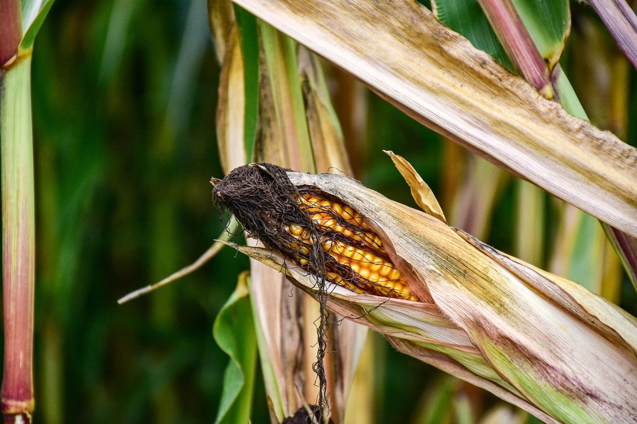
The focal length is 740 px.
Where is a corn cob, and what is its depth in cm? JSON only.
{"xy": [310, 230], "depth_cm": 38.3}
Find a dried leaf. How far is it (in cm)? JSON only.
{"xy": [418, 187], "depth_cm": 40.3}
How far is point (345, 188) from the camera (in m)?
0.387
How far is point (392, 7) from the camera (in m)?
0.419
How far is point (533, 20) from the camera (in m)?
0.440
